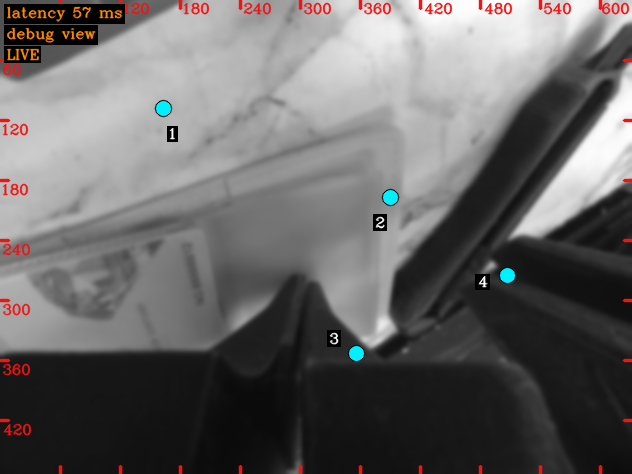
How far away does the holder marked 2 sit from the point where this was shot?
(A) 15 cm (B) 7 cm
(A) 15 cm
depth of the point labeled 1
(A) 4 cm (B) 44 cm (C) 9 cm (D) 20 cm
(C) 9 cm
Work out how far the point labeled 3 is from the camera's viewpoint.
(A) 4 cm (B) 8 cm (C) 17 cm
(B) 8 cm
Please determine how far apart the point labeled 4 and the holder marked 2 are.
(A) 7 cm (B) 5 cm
(B) 5 cm
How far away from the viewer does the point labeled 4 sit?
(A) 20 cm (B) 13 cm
(B) 13 cm
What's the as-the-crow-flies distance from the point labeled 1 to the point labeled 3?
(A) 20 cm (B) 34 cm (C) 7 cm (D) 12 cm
(C) 7 cm
